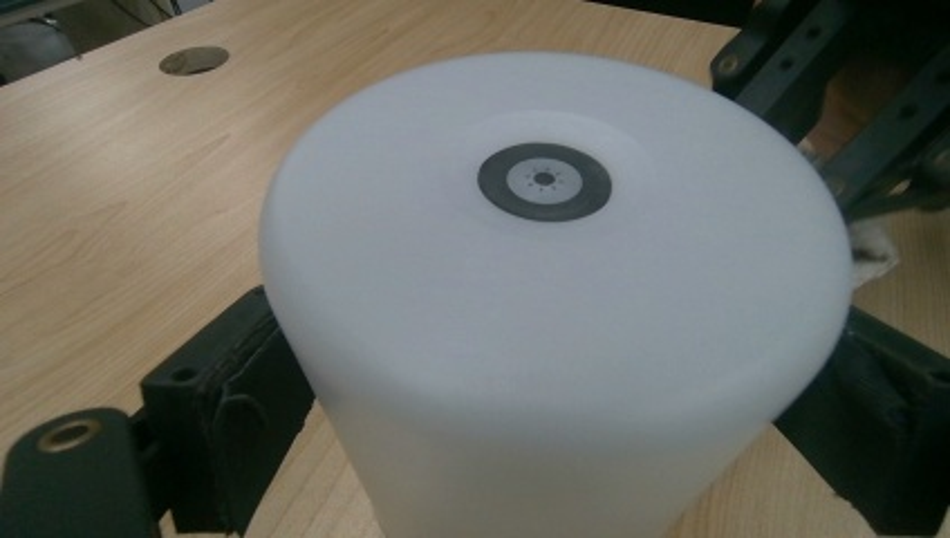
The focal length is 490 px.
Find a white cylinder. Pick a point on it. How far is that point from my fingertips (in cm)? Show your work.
Where the fingertips would meet: at (519, 297), depth ~ 11.2 cm
White cylinder: at (550, 337), depth ~ 4.7 cm
Ahead = object depth - fingertip depth = 4.7 - 11.2 = -6.5 cm
Right of the fingertips ~ -0.3 cm
Down from the fingertips ~ 0.0 cm
Total distance = sqrt(ahead**2 + right**2 + down**2) = sqrt((-6.5)**2 + (-0.3)**2 + 0.0**2) = 6.5 cm
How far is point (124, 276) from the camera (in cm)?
21.5
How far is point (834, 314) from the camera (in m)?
0.051
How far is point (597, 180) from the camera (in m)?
0.062
